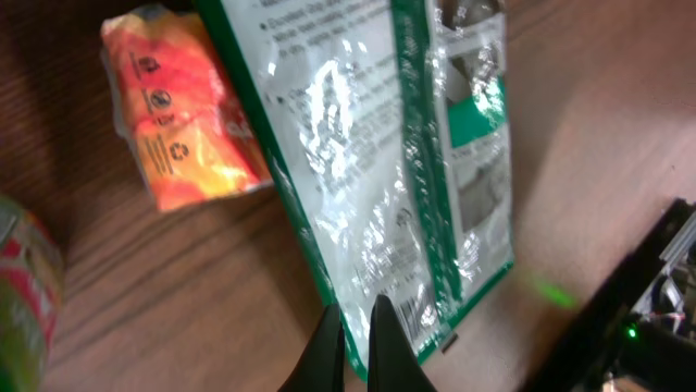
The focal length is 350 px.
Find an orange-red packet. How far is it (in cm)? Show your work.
Location: (179, 119)
Edges: (118, 132), (229, 83)
Size in pixels = √((229 - 118)² + (132 - 83)²) = 121 px
True size ≈ 3.4 cm
Distance from the camera = focal length × true size / size in pixels = 350 × 3.4 / 121 = 9.8 cm
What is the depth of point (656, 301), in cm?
38.7
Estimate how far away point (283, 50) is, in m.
0.094
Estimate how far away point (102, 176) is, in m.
0.112
